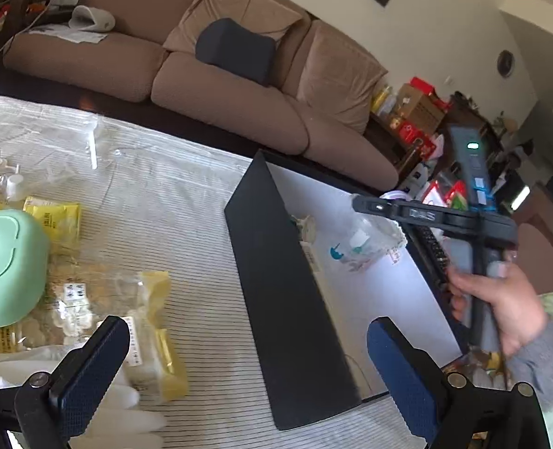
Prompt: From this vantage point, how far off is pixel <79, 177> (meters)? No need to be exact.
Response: 0.32 m or so.

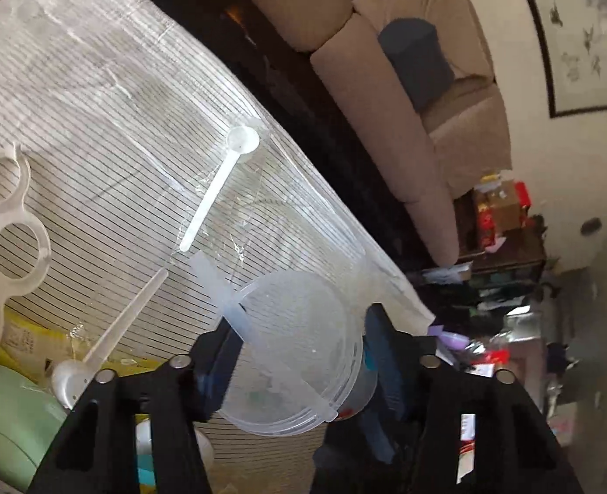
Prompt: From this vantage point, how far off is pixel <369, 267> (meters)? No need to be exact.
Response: 0.34 m or so.

